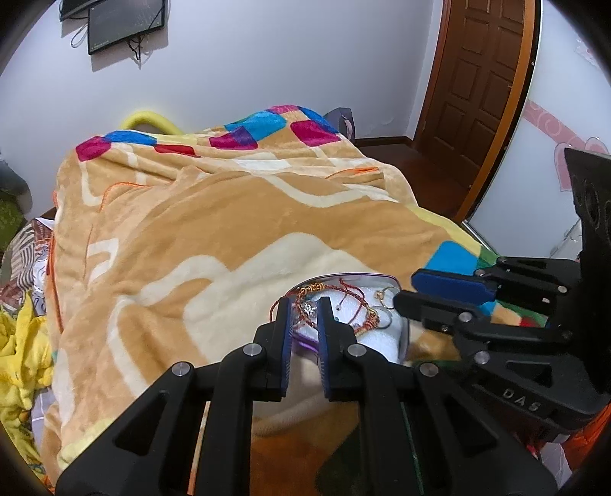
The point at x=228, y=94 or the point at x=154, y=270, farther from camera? the point at x=228, y=94
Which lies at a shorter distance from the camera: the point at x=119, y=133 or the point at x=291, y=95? the point at x=119, y=133
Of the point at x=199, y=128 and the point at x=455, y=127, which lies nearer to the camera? the point at x=199, y=128
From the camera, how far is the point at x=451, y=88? roughly 123.0 cm
